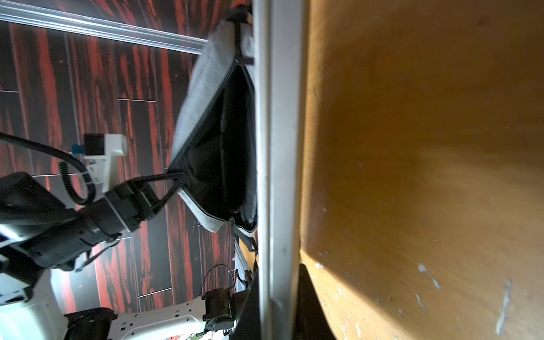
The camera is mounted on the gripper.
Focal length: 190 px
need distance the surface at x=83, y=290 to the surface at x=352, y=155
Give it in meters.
1.000 m
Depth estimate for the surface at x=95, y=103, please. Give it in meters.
0.634 m
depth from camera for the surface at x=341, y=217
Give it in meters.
0.211 m
